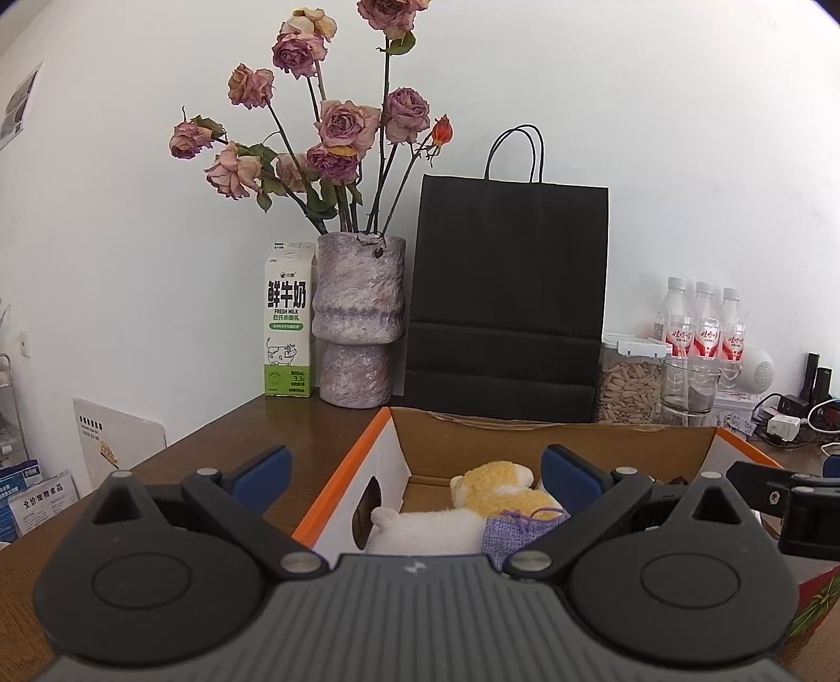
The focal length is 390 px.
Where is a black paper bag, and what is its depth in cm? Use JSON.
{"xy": [505, 320], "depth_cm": 49.8}
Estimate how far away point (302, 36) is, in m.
0.334
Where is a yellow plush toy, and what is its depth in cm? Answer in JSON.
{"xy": [491, 489], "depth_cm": 23.9}
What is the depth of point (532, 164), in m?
0.558
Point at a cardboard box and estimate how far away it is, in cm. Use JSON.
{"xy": [403, 460], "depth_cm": 34.2}
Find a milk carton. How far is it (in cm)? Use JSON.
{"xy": [287, 351], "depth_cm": 56.8}
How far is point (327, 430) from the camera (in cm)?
46.9
